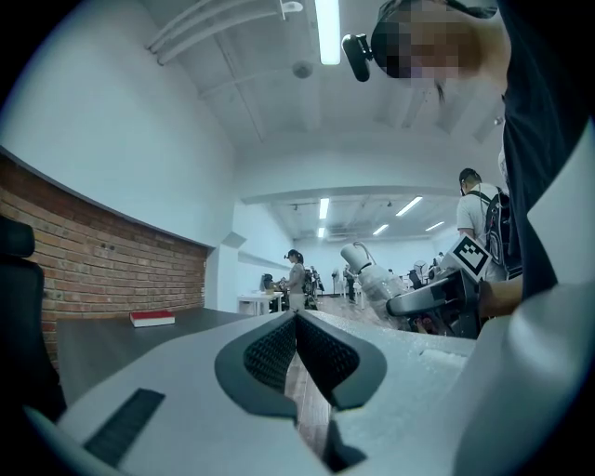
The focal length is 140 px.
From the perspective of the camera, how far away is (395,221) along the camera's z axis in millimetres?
4728

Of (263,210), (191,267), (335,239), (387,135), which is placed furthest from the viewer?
(335,239)

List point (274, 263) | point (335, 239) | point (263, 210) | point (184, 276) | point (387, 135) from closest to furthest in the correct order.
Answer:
point (184, 276)
point (387, 135)
point (263, 210)
point (274, 263)
point (335, 239)

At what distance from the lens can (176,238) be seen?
1163mm

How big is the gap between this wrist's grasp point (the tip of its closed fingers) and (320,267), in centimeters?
584.1

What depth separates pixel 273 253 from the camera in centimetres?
391.6

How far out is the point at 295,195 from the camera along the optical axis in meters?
1.908

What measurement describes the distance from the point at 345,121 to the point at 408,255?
5721mm

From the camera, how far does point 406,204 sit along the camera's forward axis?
3503mm

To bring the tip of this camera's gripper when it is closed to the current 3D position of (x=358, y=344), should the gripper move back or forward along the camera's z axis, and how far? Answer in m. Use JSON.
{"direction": "back", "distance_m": 0.051}

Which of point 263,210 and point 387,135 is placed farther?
point 263,210

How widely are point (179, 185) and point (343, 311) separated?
4336 millimetres

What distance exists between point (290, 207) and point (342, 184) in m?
2.571

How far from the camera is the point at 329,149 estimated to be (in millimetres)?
1898

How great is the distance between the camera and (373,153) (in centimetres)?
178.7

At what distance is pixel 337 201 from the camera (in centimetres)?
389.4

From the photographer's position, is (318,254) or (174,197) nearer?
(174,197)

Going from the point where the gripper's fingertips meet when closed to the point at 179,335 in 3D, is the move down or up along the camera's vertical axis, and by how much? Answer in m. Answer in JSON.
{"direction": "down", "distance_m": 0.475}

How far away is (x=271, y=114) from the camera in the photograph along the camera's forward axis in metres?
1.760

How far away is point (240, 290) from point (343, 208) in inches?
144.43

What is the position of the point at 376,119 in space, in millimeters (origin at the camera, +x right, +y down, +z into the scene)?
(1380, -2042, 1777)

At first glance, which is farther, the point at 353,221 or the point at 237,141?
the point at 353,221

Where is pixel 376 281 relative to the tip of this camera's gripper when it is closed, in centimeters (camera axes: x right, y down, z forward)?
(12.1, 1.7, 9.5)

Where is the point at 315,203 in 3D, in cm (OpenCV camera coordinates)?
(53.3, -98.0, 381.8)

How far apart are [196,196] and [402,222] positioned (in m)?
6.244

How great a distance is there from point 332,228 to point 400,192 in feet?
12.429

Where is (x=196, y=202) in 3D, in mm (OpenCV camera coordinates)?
(-1082, -391, 1309)
